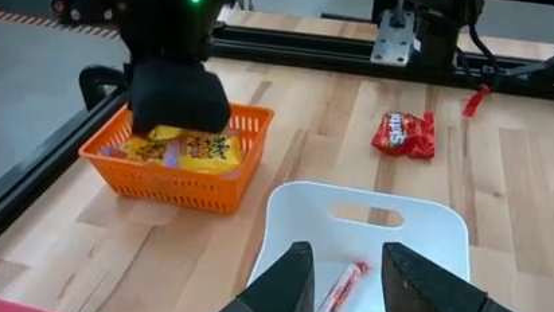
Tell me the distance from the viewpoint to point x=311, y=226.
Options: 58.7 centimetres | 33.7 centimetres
33.7 centimetres
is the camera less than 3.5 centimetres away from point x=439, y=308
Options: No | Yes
No
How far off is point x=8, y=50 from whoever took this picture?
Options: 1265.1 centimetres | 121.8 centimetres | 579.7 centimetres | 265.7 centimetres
265.7 centimetres
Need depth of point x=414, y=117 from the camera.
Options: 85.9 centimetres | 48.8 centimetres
48.8 centimetres
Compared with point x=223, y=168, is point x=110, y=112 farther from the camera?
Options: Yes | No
Yes
